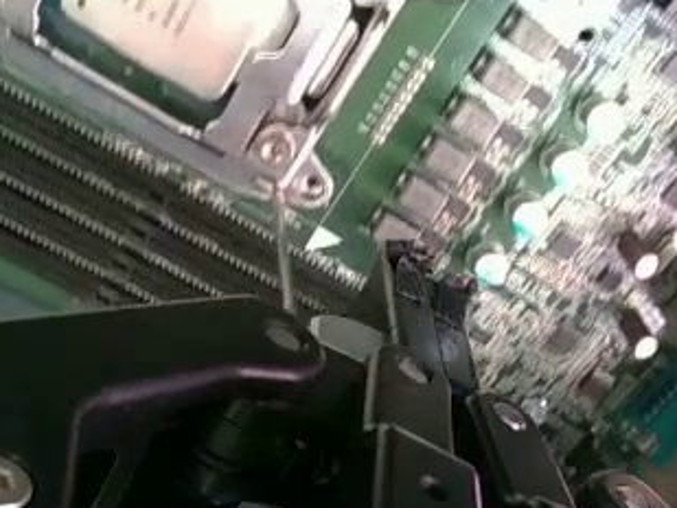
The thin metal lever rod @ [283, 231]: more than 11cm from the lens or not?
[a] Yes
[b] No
[a] Yes
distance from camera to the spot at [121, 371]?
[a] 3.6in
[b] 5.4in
[a] 3.6in
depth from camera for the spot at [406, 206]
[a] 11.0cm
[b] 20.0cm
[b] 20.0cm
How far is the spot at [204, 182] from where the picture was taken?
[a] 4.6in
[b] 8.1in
[b] 8.1in
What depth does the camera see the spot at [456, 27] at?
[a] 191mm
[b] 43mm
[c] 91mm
[a] 191mm
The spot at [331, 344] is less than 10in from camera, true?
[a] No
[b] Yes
[b] Yes
